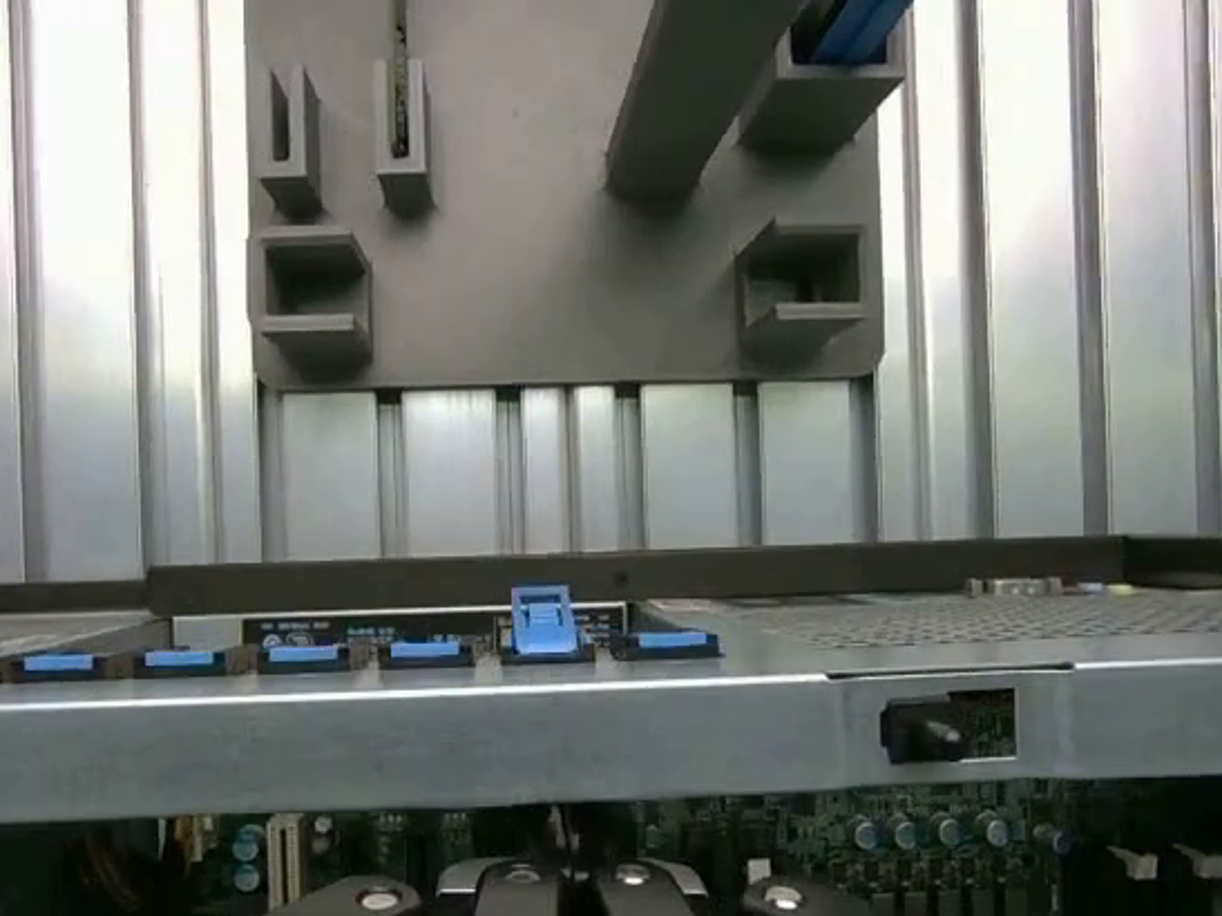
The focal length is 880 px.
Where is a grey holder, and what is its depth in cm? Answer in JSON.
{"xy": [803, 271], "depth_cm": 28.2}
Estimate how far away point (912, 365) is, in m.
0.299
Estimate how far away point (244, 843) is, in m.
0.271
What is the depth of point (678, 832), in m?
0.277
